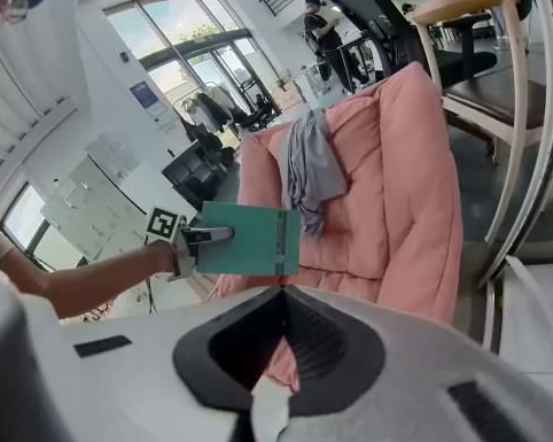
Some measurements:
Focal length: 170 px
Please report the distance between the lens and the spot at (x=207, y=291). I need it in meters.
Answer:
1.407 m
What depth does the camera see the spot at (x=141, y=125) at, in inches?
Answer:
79.4 in
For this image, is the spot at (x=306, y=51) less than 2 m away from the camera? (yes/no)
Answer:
no
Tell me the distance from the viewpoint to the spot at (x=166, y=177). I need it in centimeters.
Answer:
209.8 cm
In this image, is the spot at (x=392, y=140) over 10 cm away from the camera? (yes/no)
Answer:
yes
